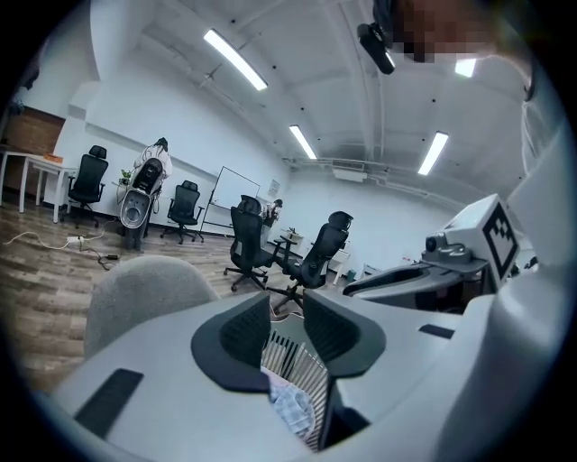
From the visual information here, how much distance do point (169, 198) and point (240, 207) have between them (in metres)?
1.87

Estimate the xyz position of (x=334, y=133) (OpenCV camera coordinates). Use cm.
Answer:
(110.6, -224.9, 273.7)

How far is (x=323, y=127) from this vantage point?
267.9cm

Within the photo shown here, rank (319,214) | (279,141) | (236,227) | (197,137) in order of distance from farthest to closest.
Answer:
(319,214)
(279,141)
(197,137)
(236,227)

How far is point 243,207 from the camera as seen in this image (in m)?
1.32

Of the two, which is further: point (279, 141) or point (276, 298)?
point (279, 141)

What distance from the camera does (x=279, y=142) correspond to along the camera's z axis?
3.48 m

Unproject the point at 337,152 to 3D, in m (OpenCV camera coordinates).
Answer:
(1.414, -2.140, 3.398)

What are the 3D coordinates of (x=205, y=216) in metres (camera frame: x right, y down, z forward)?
(-1.757, -0.262, 2.659)

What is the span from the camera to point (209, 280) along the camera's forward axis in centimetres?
139.1

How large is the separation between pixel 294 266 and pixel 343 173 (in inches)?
126.65

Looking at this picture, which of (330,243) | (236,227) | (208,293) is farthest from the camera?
(236,227)

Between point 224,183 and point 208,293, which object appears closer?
point 208,293

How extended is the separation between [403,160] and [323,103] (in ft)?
8.07

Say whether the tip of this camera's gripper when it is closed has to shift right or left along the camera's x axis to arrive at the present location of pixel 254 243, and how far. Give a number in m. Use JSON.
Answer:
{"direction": "left", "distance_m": 0.335}

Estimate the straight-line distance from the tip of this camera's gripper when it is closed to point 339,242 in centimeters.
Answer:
123.2

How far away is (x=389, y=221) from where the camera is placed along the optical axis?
3.18m

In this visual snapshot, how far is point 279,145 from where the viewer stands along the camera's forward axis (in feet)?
11.97

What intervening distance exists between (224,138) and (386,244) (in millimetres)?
4774

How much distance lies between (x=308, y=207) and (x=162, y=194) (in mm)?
3839

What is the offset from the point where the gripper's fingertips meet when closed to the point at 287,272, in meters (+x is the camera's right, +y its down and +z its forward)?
(-0.008, 0.385, 1.213)

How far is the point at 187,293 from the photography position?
10.14 inches

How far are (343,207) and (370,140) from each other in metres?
1.95

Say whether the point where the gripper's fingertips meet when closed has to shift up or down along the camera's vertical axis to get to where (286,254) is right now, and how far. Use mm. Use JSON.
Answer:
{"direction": "down", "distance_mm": 199}

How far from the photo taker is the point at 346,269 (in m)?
3.48

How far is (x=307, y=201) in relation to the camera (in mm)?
4372

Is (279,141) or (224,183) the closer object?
(224,183)
